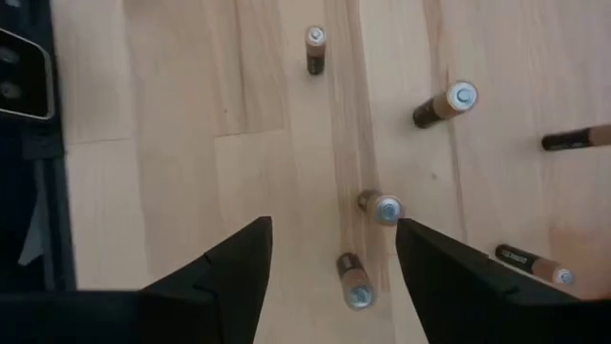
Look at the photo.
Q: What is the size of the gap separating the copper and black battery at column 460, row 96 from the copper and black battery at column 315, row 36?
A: 2.1 inches
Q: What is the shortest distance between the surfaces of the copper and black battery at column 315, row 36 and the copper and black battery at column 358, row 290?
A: 4.0 inches
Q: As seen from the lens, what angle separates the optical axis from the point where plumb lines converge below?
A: 2°
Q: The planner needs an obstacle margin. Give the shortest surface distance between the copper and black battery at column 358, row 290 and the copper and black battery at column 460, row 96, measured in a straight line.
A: 3.0 inches
